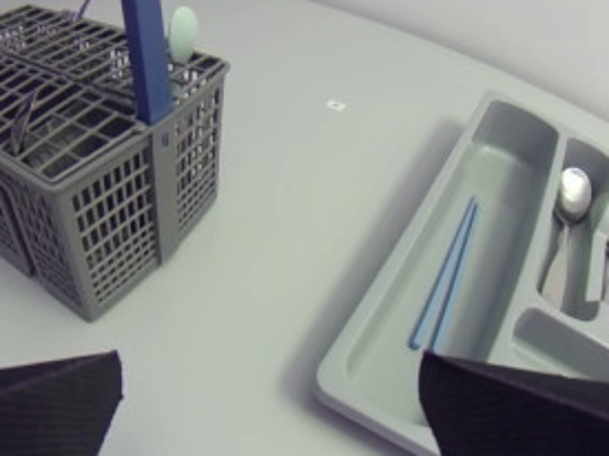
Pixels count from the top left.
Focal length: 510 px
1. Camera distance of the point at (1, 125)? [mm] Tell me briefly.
The camera is 242mm from the point at (1, 125).
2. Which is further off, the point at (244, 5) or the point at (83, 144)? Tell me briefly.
The point at (244, 5).
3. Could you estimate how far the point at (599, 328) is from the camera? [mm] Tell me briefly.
Depth: 290mm.
